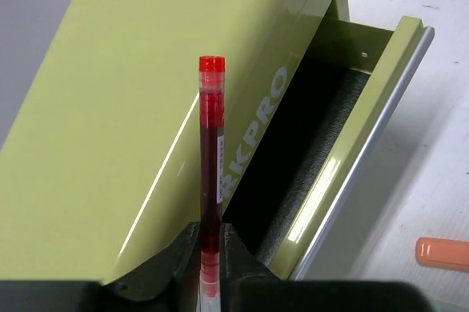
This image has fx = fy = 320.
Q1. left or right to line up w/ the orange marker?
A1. right

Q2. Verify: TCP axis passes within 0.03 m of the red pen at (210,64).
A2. no

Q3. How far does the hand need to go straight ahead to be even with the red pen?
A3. 0.019 m

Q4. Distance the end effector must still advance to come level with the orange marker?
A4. 0.039 m

